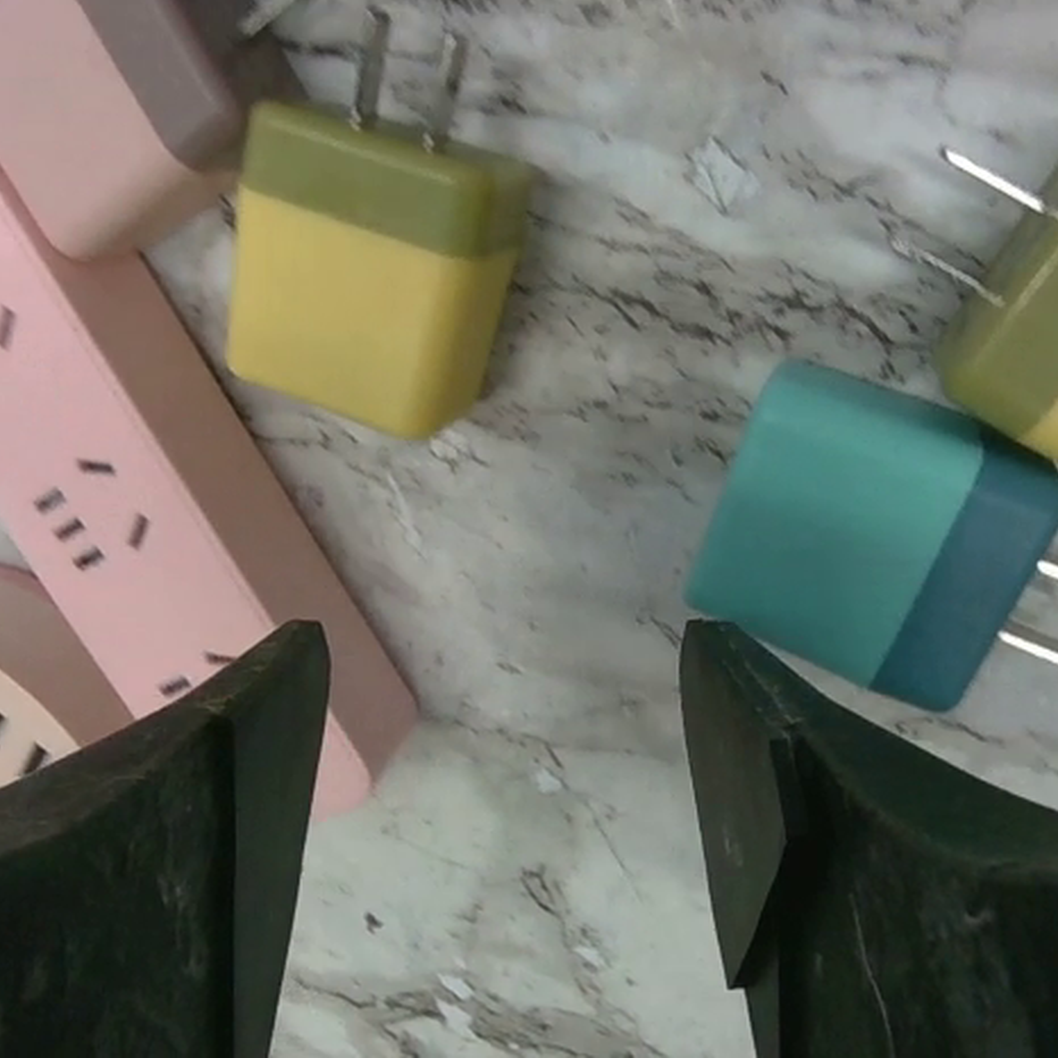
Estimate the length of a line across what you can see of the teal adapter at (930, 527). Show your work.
Real size ≈ 4.2 cm
Endpoints: (866, 687), (973, 421)
Size in the image = √((973 - 866)² + (687 - 421)²) = 287 px
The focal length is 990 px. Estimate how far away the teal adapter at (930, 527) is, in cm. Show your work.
Distance = focal length × real size / size in the image = 990 × 4.2 / 287 = 14.5 cm
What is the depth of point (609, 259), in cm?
16.5
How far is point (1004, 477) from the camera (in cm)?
13.4
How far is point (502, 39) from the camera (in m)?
0.158
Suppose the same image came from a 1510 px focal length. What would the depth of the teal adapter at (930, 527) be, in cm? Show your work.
Distance = focal length × real size / size in the image = 1510 × 4.2 / 287 = 22.1 cm
